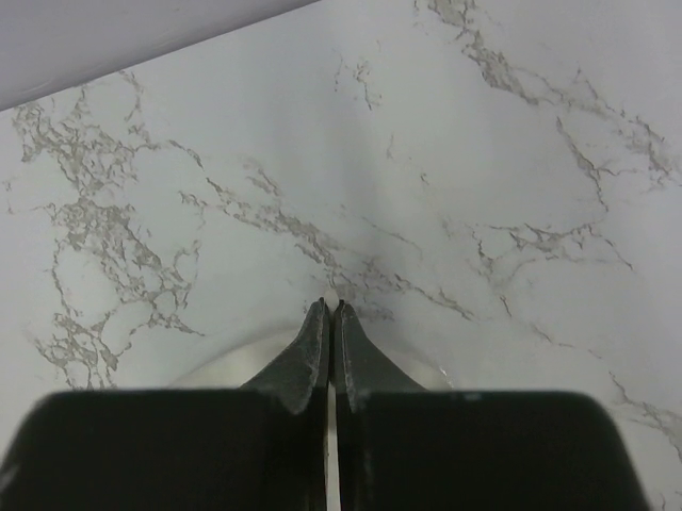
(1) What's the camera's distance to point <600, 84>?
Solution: 0.151 m
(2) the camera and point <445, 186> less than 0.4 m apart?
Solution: yes
